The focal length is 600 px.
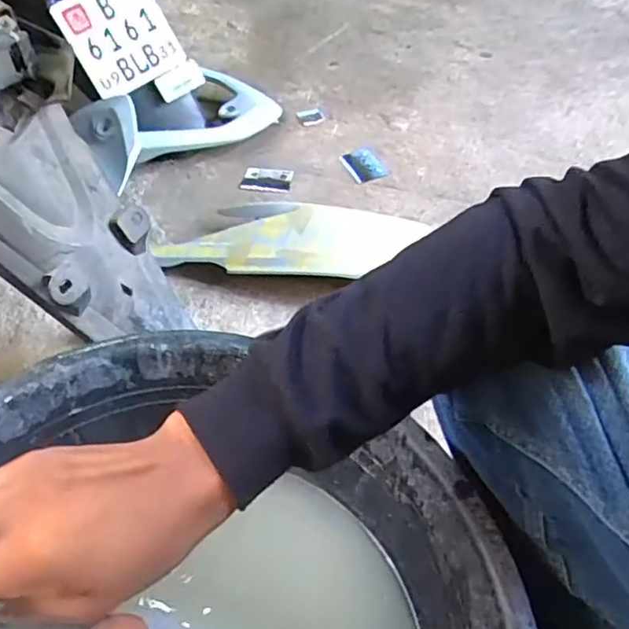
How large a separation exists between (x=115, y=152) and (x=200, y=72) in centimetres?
26.4

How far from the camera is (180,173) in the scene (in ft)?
3.57

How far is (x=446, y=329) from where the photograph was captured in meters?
0.32

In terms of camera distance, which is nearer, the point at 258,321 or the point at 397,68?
the point at 258,321

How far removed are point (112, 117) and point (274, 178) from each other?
0.29 meters

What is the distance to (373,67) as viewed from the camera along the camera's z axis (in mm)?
1315

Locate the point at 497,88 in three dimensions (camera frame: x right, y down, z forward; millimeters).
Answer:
(379, -470, 1266)

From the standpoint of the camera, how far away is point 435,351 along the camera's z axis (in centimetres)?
31.9

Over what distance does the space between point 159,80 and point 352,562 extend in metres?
0.88

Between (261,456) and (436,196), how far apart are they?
2.722ft

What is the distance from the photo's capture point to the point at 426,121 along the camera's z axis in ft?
3.86

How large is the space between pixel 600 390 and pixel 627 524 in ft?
0.28

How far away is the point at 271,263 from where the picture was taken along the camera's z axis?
86.9 cm

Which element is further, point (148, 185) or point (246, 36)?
point (246, 36)

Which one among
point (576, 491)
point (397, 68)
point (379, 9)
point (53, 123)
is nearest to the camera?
point (576, 491)

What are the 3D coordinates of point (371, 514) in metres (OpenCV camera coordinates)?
(0.050, 0.176, 0.537)

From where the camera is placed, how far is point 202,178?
1.08 metres

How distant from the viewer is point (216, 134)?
3.551 feet

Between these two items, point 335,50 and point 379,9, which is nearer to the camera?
point 335,50

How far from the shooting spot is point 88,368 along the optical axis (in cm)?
49.8

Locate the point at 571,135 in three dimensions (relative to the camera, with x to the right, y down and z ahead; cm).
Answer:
(48.6, -33.9, 115.9)

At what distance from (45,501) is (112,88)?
37.22 inches

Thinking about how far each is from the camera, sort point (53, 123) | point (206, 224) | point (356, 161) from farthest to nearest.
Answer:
1. point (356, 161)
2. point (206, 224)
3. point (53, 123)
